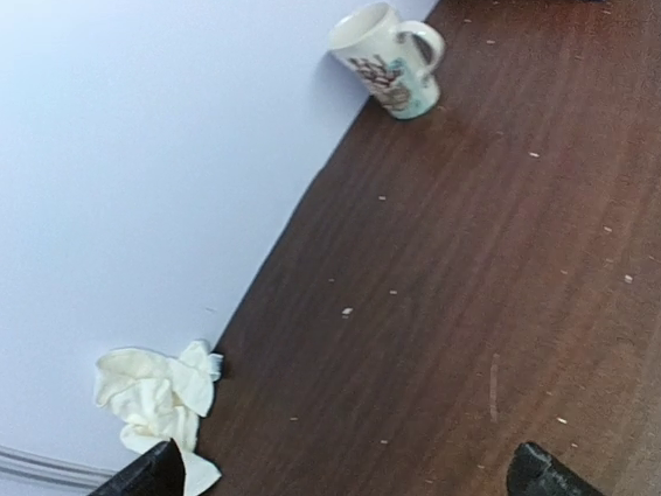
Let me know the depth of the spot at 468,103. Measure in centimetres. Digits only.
43.5
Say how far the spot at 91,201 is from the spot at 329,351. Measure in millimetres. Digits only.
305
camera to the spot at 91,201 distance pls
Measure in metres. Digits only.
0.374
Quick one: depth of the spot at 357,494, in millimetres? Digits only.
300
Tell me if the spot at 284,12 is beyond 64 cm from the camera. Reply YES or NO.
NO
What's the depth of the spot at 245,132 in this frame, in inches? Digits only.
18.4
